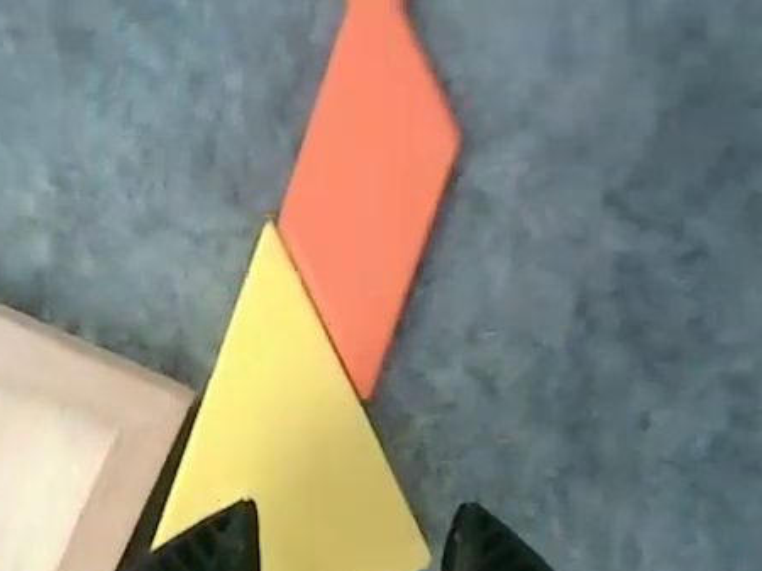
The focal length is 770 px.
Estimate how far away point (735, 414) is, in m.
0.16
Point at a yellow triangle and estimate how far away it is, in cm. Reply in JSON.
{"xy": [285, 439], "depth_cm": 14.2}
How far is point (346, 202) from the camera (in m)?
0.14
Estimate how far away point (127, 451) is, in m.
0.14
